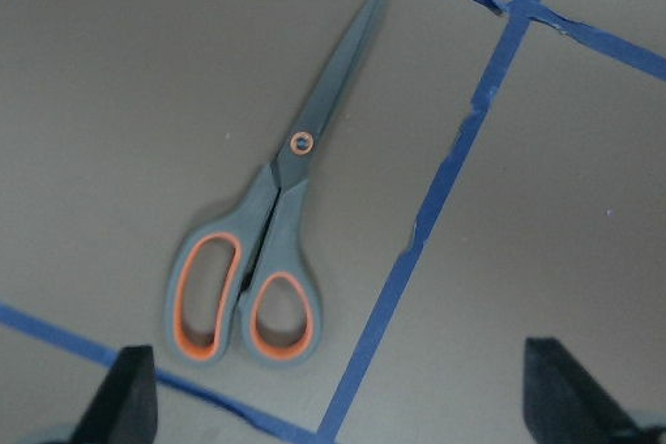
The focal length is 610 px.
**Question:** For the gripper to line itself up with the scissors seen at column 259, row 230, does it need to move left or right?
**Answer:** left

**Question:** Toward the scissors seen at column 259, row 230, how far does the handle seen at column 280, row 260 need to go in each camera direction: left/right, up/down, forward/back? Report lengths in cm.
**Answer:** 1.0 centimeters to the left, 1.4 centimeters up, 0.1 centimeters forward

